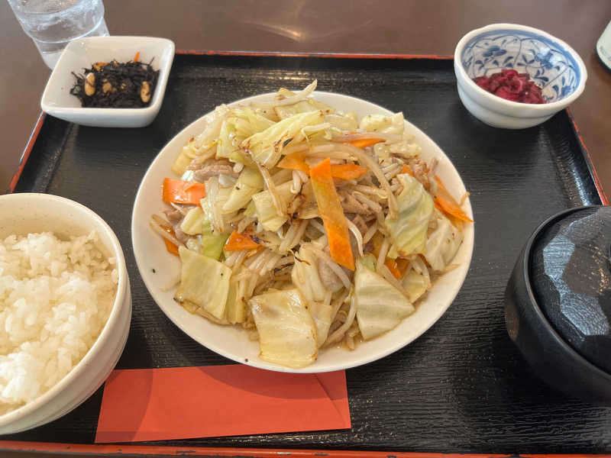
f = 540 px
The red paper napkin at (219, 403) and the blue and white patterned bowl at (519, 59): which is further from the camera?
The blue and white patterned bowl.
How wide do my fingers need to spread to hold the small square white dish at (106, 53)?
8.0 centimetres.
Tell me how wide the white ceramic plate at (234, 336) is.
20.7 centimetres.
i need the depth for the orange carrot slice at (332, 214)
32.2 centimetres.
